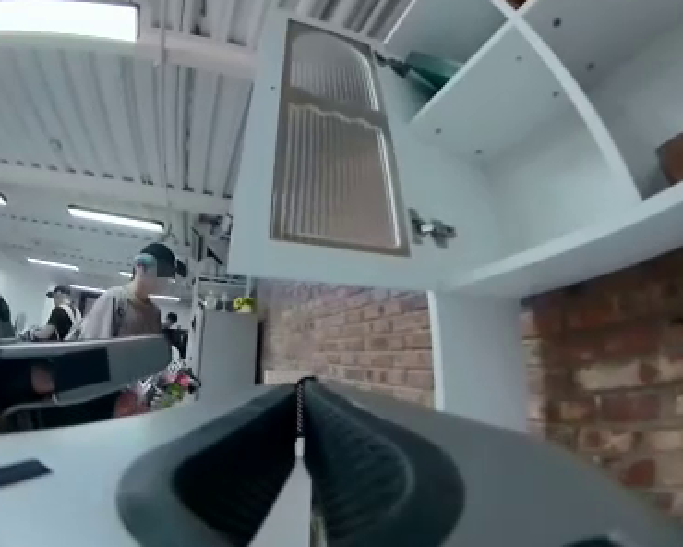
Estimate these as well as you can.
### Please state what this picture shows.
The picture shows a wrist-level view of a dark gripper beneath white wall cabinetry in a busy indoor workspace.

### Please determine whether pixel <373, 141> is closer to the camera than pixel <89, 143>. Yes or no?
yes

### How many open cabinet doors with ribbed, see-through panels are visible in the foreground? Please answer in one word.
One

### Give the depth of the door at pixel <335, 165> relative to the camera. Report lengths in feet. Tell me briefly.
From where the picture was taken, the door at pixel <335, 165> is about 1.3 ft away.

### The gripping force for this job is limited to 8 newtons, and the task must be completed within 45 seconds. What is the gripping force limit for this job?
The gripping force limit is 8 newtons.

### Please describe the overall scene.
The setting is a bright indoor workspace with a corrugated ceiling, long light fixtures and brickwork. White shelving is mounted above a pale surface, and a dark gripper extends into the view from the bottom. People wearing caps can be seen in the background on the left.

